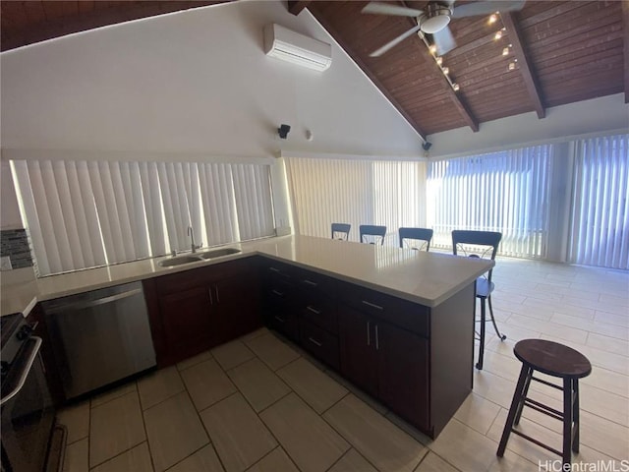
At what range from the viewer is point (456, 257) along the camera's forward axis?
2.04 metres

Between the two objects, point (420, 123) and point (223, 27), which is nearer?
point (223, 27)

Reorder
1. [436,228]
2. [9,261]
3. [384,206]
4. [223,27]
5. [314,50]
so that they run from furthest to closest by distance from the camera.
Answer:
[436,228] → [384,206] → [314,50] → [223,27] → [9,261]

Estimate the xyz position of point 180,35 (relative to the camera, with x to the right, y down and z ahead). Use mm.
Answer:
(-1372, -2046, 2732)

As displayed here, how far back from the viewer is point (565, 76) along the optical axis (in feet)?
12.5

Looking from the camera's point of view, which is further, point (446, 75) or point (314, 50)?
point (446, 75)

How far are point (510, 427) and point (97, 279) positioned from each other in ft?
9.04

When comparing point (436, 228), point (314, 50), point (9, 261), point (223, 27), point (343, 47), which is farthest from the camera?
point (436, 228)

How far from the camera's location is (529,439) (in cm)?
132

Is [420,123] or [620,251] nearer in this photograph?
[620,251]

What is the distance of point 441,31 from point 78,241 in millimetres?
3948

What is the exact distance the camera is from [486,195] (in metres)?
5.22

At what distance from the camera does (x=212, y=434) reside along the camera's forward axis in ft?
5.32

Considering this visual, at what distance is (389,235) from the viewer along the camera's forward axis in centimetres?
535

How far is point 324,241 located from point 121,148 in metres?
2.15

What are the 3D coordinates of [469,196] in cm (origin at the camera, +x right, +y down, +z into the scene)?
(318, -82, 548)

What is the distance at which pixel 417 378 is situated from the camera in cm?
145

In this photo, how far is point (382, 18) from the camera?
3.63 meters

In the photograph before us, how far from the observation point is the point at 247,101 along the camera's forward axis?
324 cm

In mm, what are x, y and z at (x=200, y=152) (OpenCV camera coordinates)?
(-1250, -914, 2941)

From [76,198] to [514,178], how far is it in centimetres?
627

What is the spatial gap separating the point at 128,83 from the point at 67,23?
52cm

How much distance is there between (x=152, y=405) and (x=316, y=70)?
4.20m
